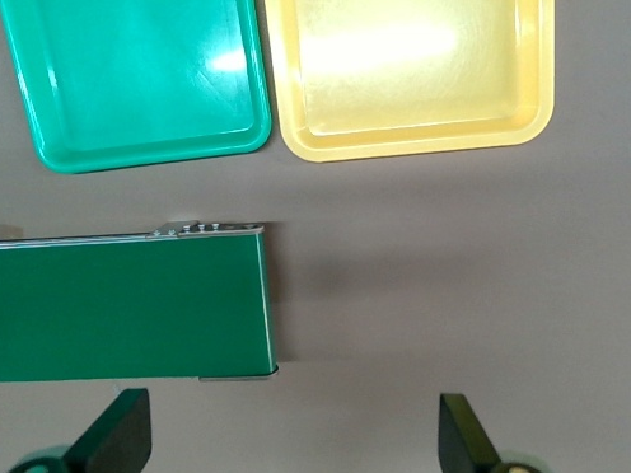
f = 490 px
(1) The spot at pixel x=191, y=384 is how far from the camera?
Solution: That's 60.5 cm.
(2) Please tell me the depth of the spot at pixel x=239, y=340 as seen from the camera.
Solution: Looks like 50.7 cm.
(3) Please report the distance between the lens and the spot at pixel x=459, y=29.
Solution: Maybe 47.3 cm.
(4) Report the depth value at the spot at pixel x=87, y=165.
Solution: Looks like 52.4 cm.
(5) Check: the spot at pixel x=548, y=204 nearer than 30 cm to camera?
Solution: no
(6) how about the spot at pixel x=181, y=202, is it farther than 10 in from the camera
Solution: yes
